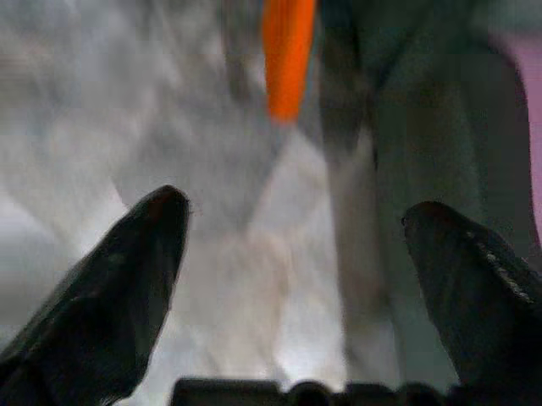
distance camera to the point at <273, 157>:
832mm
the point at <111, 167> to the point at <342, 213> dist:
528mm
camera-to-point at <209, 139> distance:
805mm
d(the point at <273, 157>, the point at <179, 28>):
430mm
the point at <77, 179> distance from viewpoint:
702mm
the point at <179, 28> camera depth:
900mm
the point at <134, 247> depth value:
69mm
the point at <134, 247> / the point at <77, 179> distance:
731mm
